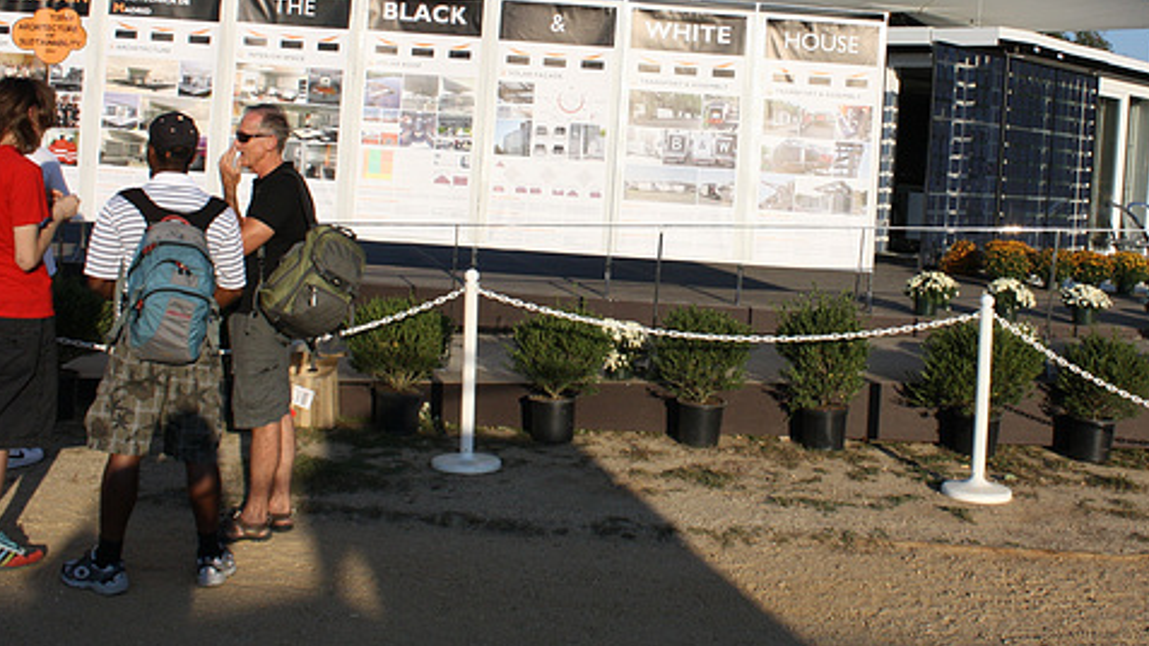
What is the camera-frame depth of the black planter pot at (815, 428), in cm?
810.2
